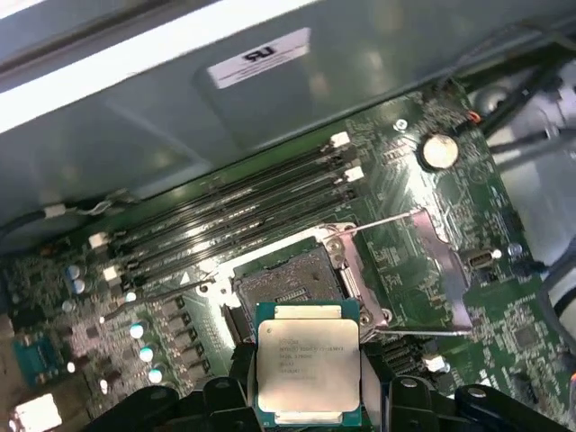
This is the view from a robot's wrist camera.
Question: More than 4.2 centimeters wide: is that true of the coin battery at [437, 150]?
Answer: no

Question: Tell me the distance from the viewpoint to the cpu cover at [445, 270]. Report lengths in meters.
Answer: The cpu cover at [445, 270] sits about 0.212 meters away.

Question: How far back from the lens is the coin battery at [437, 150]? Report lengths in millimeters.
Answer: It's about 207 millimeters away.

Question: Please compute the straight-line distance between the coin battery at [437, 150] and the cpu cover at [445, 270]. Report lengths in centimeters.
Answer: They're about 7.1 centimeters apart.

